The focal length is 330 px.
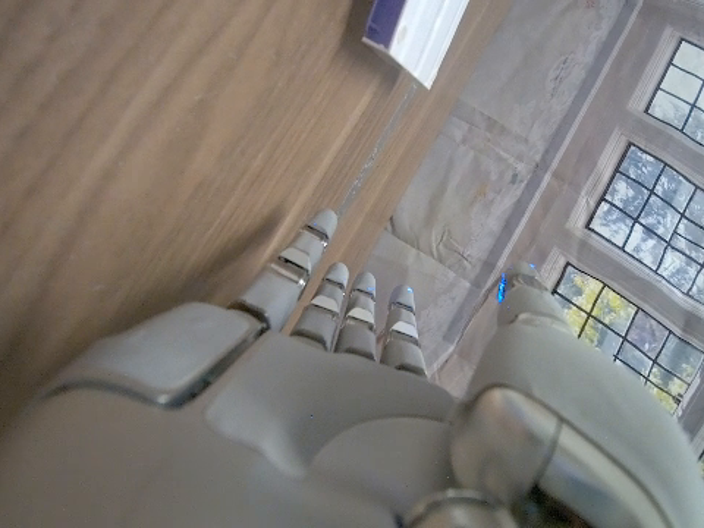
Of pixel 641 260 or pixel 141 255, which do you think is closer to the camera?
pixel 141 255

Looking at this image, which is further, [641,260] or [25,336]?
[641,260]

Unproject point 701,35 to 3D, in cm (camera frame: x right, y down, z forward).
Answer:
(65.0, -39.2, 54.4)

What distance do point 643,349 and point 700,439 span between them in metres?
0.158

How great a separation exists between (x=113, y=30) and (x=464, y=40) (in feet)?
1.401

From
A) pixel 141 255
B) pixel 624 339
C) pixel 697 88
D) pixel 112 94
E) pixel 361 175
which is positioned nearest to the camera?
pixel 112 94

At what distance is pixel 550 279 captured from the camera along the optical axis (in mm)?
507

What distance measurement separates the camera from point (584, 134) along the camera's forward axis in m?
0.539

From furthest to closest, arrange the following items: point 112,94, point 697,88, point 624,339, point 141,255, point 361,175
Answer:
point 697,88 → point 624,339 → point 361,175 → point 141,255 → point 112,94

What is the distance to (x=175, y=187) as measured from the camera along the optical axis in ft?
0.402

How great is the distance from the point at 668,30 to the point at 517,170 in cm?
39.0

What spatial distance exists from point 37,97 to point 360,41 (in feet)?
0.491

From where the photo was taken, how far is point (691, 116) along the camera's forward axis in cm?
51.9

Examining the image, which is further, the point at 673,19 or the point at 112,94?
the point at 673,19

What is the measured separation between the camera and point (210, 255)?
0.160 metres

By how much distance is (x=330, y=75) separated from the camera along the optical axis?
6.84 inches

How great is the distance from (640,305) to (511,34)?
508mm

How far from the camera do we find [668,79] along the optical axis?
1.756 ft

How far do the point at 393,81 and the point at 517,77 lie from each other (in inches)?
18.06

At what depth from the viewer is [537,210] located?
530mm

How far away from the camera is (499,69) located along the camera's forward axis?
1.913 feet

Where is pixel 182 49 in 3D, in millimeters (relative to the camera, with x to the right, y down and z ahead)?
(-47, -56, 100)

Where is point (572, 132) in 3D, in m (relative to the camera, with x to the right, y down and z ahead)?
(0.393, -0.215, 0.542)
